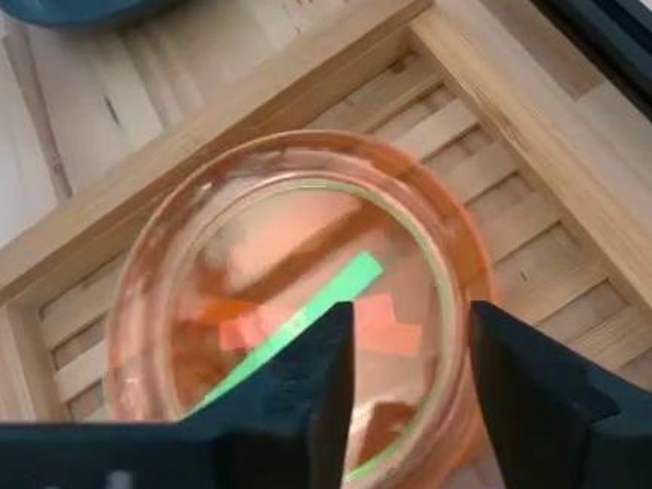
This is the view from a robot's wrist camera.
How much more must the gripper move forward for its fingers to be level with the small translucent orange plastic plate near <296, 311>?
Answer: 8.3 cm
Which way to the small translucent orange plastic plate near <296, 311> from the tool tip, left or right?
Answer: left
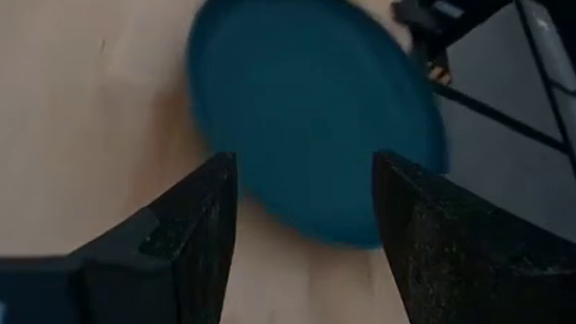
How much more must the gripper move forward for its fingers to be level with the plate near <308, 104>?
Answer: 19.9 cm
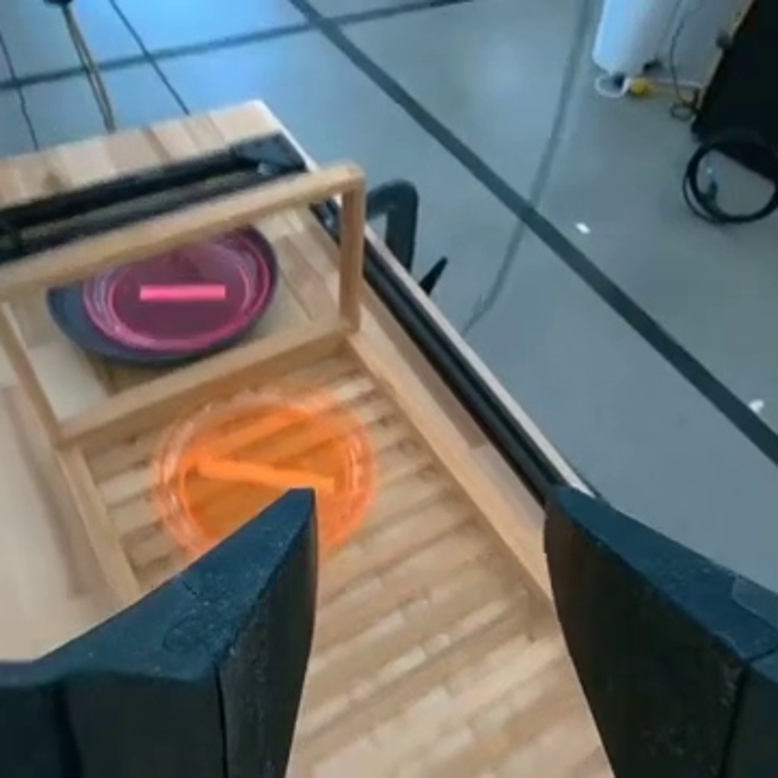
How much more must the gripper move forward for its fingers to be level with the small translucent orange plate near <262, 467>?
Answer: 37.3 cm
